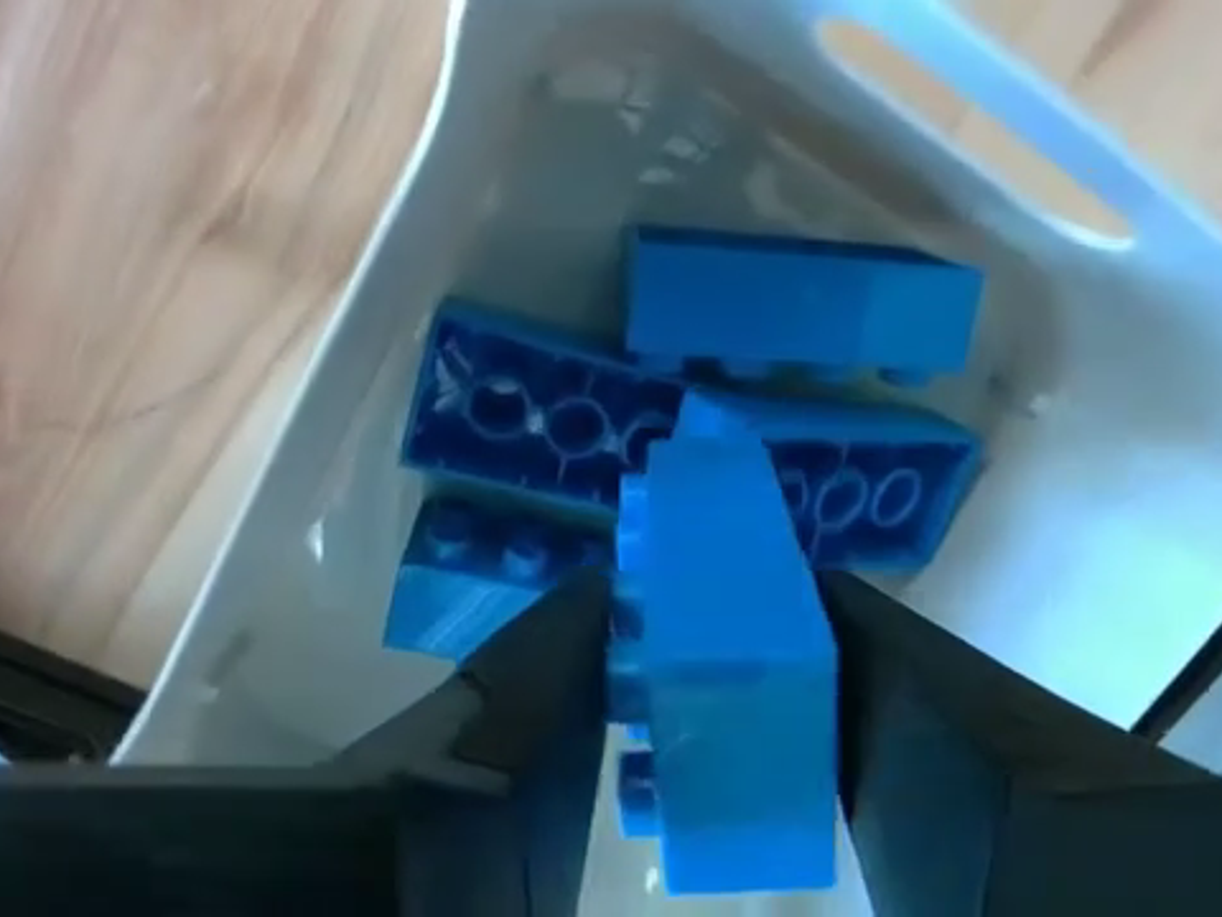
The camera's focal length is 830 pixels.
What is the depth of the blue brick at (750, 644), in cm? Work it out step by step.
True size ≈ 2.2 cm
Edge pixels: (612, 644), (833, 644)
Size in pixels = 833 - 612 = 221 px
Distance from the camera = focal length · true size / size in pixels = 830 · 2.2 / 221 = 8.3 cm
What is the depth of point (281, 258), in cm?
18.4
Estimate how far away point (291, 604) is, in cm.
20.5
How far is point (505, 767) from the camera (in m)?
0.06
